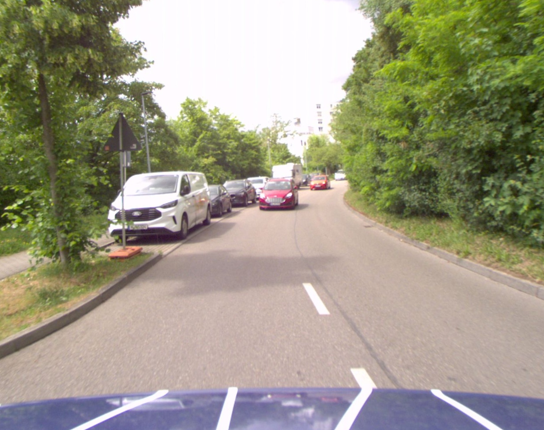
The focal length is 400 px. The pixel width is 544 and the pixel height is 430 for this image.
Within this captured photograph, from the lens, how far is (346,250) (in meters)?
9.91

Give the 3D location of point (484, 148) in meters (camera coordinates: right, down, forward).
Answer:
(3.23, -1.05, 6.46)

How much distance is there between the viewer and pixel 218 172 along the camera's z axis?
1417 inches

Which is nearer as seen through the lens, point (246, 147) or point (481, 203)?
point (481, 203)

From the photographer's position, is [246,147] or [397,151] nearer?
[397,151]

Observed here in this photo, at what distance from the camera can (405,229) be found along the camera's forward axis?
429 inches

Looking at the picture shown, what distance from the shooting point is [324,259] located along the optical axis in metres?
9.01

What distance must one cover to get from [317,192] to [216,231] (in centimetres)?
2513

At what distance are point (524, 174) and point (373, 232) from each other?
22.6 ft

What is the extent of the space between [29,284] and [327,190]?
115 ft

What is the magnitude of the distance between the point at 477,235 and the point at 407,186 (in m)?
2.62

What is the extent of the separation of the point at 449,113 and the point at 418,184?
3.48 meters

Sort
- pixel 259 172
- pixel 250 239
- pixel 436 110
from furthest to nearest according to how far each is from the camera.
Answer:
pixel 259 172 > pixel 250 239 > pixel 436 110

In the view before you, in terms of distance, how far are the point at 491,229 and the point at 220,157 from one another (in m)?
32.9

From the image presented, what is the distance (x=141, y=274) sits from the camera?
7.01m

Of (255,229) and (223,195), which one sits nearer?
(255,229)

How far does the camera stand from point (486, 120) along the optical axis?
6.61m

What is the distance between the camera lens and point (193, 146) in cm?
3876

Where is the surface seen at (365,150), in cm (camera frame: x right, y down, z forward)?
(341, -246, 1529)

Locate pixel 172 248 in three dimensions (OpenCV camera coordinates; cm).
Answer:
(-263, 84, 1010)

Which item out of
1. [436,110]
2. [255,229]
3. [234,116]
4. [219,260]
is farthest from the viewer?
[234,116]

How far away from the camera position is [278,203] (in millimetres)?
21057

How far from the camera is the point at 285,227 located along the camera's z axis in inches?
585
